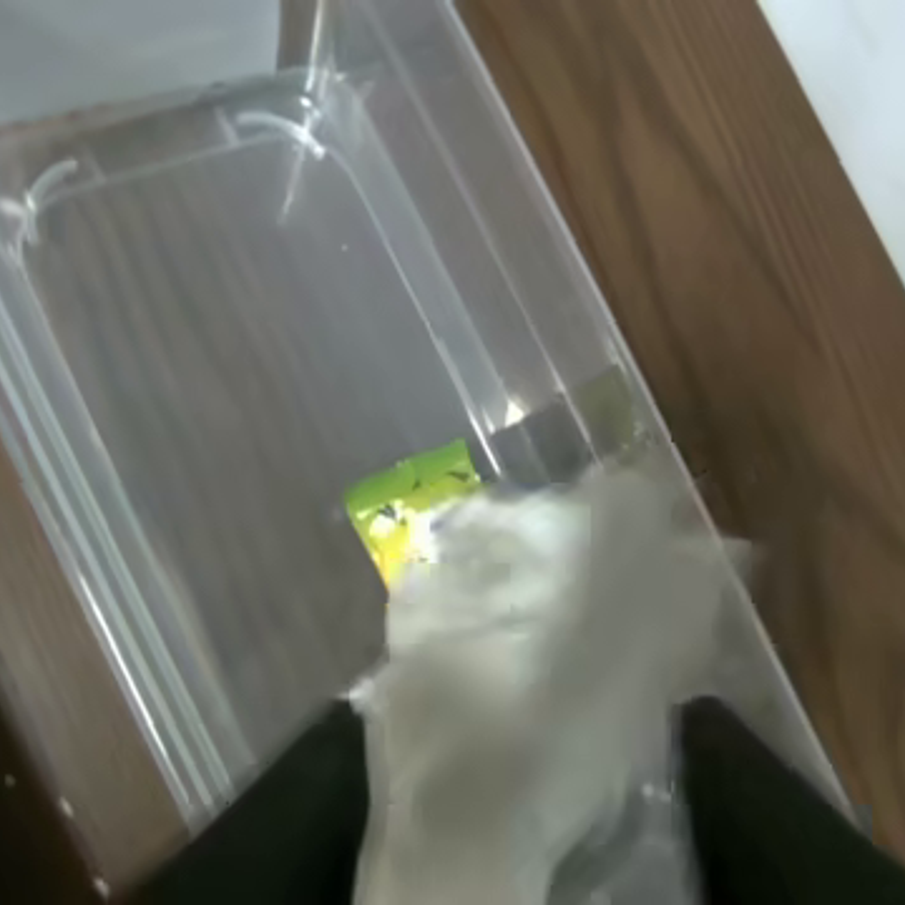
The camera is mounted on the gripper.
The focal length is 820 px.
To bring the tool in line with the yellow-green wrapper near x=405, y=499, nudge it left.
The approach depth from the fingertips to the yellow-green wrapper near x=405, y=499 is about 14.9 cm.
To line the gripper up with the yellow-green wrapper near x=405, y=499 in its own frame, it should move 3.3 cm to the left and 5.1 cm down.
